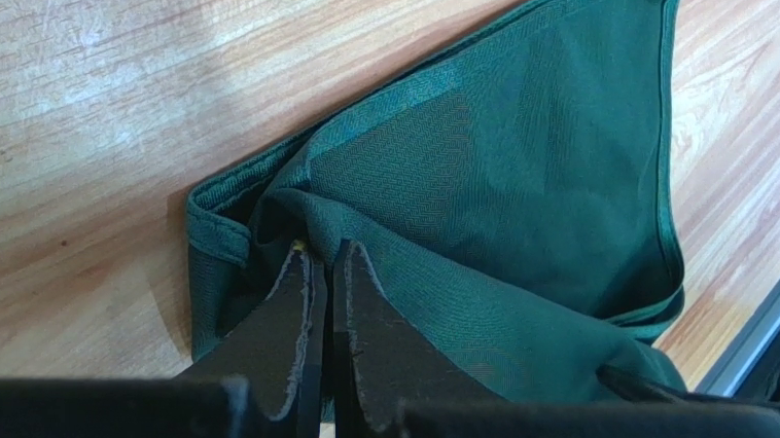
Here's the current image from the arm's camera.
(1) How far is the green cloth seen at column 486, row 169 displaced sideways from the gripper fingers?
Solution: 1.8 in to the right
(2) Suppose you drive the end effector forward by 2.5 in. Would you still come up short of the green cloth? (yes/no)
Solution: No
